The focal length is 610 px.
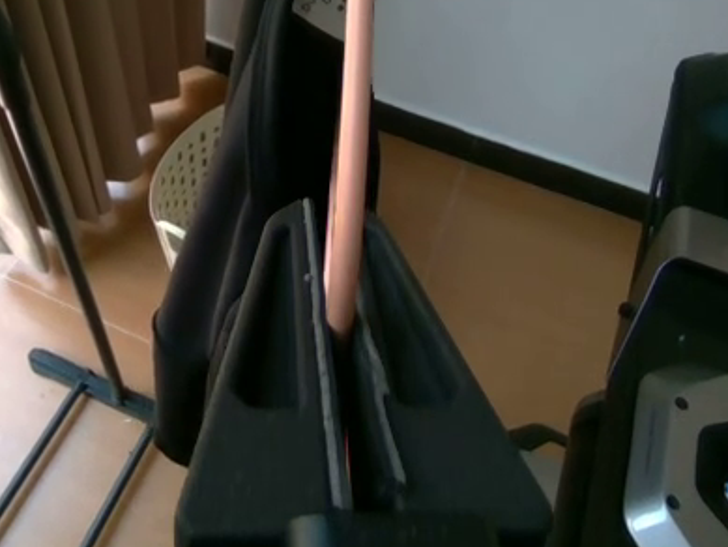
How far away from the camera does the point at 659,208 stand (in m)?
0.484

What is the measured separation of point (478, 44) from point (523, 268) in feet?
1.759

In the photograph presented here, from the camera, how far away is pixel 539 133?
61.59 inches

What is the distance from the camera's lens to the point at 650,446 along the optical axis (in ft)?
1.235

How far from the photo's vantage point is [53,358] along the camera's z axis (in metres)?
1.121

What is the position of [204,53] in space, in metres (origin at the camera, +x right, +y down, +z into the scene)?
(-0.457, -0.634, 1.671)

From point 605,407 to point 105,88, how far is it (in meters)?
1.053

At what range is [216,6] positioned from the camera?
5.104 feet

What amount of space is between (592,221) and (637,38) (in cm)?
45.8

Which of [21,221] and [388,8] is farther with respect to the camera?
[388,8]

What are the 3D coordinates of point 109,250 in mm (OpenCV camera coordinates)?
(-581, -53, 1318)

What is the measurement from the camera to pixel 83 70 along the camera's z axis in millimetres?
1051

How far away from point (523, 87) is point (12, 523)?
1404 mm

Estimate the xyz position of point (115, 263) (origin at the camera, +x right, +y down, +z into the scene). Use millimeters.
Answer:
(-560, -23, 1301)

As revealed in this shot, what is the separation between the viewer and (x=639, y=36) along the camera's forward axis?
131.8 cm

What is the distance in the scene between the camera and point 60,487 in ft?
3.323

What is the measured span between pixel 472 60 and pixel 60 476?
4.153 feet

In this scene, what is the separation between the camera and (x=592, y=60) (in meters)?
1.390

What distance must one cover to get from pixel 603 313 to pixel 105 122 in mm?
1163

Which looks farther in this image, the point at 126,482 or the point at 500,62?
the point at 500,62

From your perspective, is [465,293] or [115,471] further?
[465,293]
